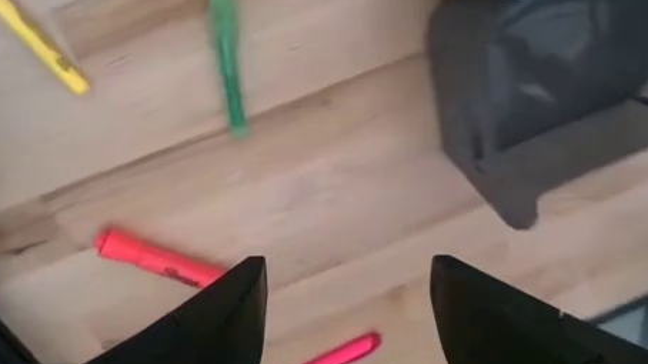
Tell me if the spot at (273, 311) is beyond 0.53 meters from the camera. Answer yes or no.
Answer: no
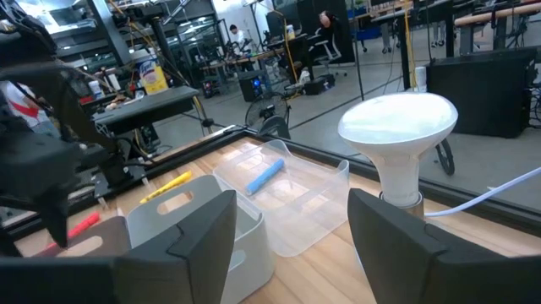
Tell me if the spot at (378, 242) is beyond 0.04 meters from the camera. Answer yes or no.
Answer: yes
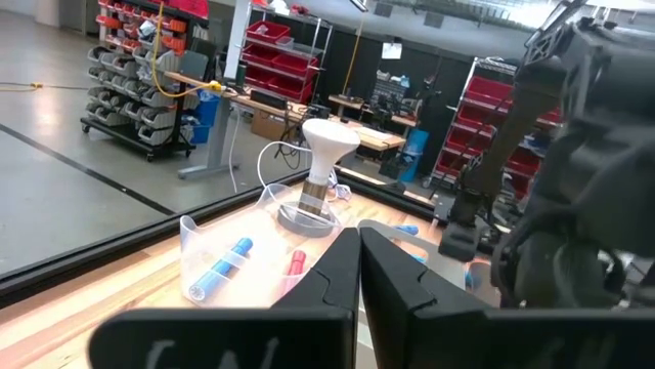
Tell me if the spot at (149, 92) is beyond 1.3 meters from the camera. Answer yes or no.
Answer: yes
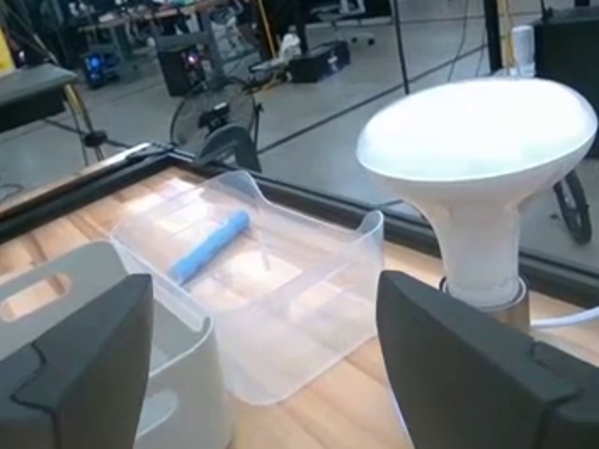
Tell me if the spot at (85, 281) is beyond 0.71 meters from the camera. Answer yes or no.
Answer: no
